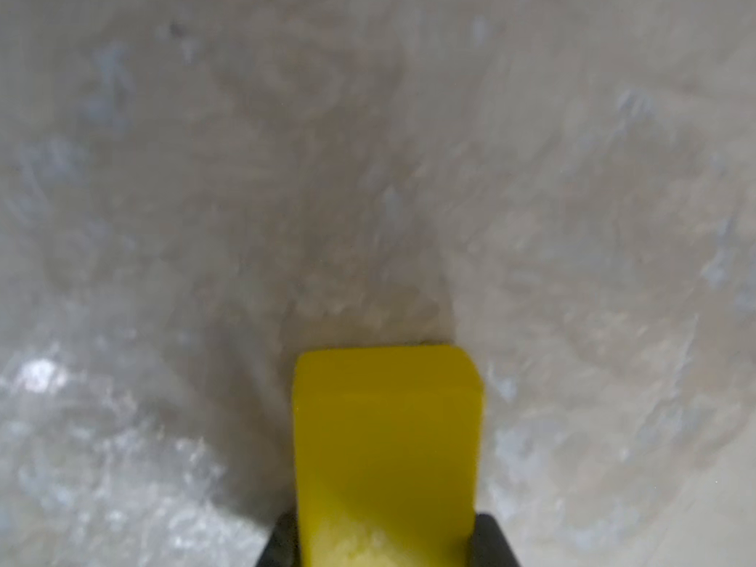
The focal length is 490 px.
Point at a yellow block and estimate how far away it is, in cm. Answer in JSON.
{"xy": [388, 406], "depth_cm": 7.2}
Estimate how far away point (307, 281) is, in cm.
8.0
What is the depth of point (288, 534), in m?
0.09
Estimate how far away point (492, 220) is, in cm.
8.2
